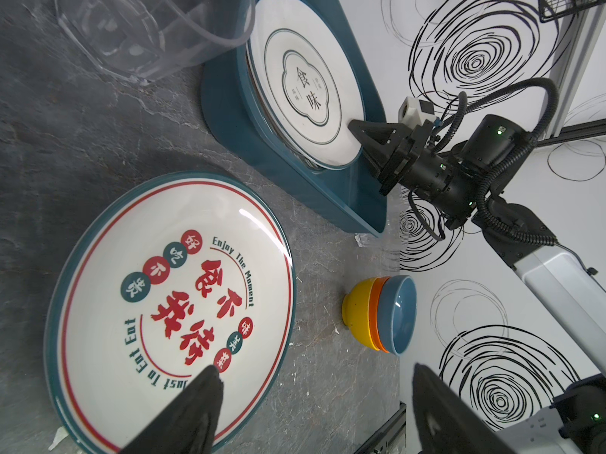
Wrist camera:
How far is the spot at pixel [356, 71] to the red-lettered plate at pixel [169, 307]?
=> 16.0 inches
The red-lettered plate at pixel [169, 307] is how far from the camera?
=> 7.5 inches
Need depth of the spot at pixel [356, 71] from the camera.
=> 16.1 inches
